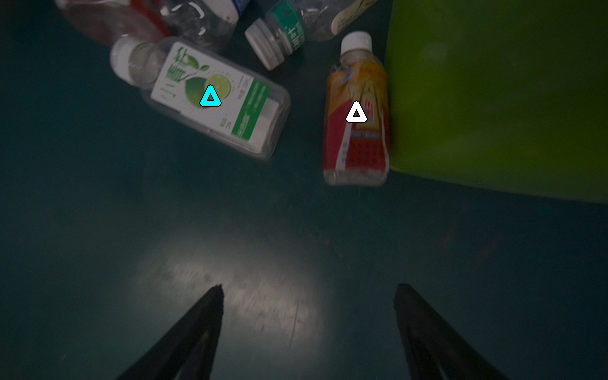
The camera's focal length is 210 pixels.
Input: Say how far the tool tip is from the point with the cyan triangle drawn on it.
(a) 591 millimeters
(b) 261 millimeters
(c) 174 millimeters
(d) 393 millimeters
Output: c
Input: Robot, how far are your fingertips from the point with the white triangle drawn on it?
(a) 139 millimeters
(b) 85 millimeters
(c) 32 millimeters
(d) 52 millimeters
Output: a
